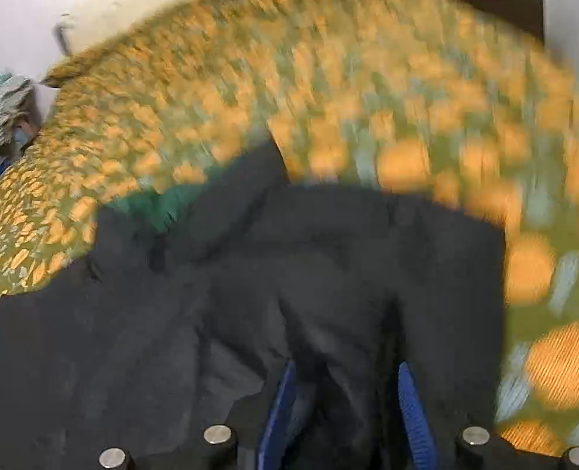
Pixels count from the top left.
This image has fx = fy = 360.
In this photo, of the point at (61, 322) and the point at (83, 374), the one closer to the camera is the point at (83, 374).
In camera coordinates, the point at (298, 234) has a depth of 25.9cm.
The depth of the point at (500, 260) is 18.7cm.
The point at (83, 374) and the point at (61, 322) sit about 8.5cm from each other.
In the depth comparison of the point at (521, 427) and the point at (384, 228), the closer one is the point at (521, 427).
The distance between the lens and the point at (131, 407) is 21.8cm.
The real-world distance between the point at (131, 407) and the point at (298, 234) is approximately 17.5cm.
